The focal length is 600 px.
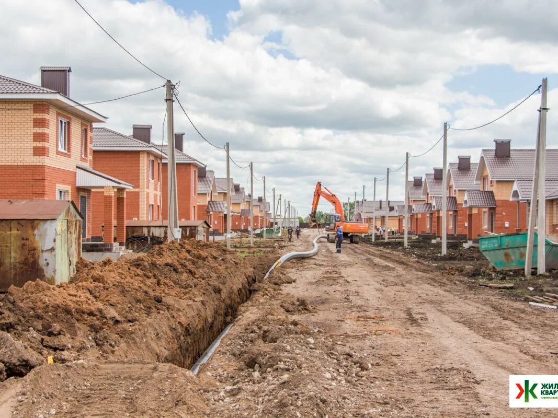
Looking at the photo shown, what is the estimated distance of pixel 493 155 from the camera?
141 feet

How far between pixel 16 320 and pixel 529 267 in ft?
49.5

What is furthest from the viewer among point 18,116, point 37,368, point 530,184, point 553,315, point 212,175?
point 212,175

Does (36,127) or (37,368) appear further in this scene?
(36,127)

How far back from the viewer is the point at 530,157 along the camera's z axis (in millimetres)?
44029

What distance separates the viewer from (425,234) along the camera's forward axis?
60206 mm

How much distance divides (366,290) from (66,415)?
11.6m

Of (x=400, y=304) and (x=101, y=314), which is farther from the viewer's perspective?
(x=400, y=304)

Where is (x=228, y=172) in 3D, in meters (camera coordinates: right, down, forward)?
(-2.82, -2.07, 33.97)

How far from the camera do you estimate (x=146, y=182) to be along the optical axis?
34.3 m

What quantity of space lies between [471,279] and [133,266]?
35.0 ft

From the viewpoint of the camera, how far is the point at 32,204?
13203 millimetres

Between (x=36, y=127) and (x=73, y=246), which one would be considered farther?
(x=36, y=127)

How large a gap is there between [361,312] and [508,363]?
4660 millimetres

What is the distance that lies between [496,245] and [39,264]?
1430cm

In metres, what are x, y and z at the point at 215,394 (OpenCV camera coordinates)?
(-0.65, 1.89, 6.15)

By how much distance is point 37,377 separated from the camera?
563 cm

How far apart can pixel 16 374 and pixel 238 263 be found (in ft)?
43.2

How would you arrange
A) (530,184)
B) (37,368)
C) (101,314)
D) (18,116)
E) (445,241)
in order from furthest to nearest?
(530,184) > (445,241) > (18,116) > (101,314) > (37,368)

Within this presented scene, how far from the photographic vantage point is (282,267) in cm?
2308

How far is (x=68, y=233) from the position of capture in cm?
1334

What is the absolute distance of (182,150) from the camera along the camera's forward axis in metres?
48.4

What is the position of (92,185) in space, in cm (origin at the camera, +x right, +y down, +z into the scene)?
(-683, -87, 2205)
